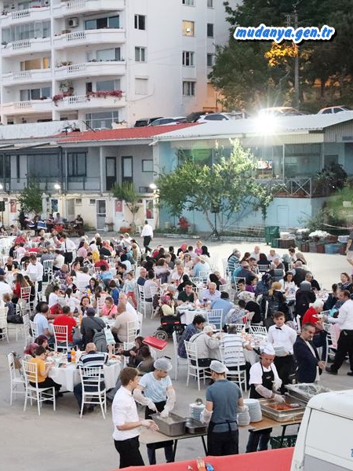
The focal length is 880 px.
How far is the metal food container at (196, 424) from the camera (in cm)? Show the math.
Edge pixels: (185, 425), (207, 425)
Real size ≈ 25.8 cm
Size in pixels = 207 - 185 = 22 px
Distance = focal length · real size / size in pixels = 880 · 25.8 / 22 = 1032.0 cm
